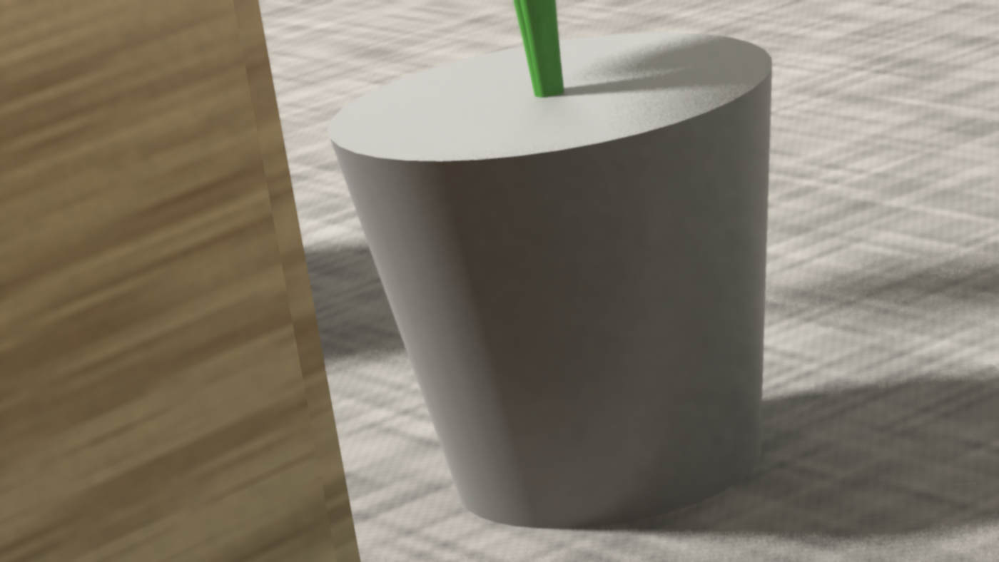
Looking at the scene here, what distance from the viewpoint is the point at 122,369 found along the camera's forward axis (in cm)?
43.5

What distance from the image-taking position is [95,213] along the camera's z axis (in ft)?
1.409

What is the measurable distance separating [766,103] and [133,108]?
22.7 cm

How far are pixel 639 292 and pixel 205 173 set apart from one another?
7.73 inches

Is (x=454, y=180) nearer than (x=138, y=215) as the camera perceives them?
No

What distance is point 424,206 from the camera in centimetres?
62.5

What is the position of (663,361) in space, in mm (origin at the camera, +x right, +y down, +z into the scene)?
(29, 14, 634)

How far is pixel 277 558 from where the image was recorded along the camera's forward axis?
0.455m

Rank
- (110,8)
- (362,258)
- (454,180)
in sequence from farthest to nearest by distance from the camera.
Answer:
(362,258) → (454,180) → (110,8)

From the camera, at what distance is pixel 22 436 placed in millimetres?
425

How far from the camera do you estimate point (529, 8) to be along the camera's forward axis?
64.3cm

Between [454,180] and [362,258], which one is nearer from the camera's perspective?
[454,180]

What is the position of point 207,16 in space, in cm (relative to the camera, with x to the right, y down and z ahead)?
(-3.5, -3.2, 43.8)

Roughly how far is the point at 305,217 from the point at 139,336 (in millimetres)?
439

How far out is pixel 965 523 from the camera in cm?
61.9

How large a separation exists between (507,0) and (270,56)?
7.4 cm

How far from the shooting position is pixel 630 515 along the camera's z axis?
0.645m

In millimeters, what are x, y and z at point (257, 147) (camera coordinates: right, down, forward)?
(-30, -16, 446)

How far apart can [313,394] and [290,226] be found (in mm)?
22

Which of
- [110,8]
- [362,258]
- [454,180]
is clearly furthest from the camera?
[362,258]

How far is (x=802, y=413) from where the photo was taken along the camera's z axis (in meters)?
0.685

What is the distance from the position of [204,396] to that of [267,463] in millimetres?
14
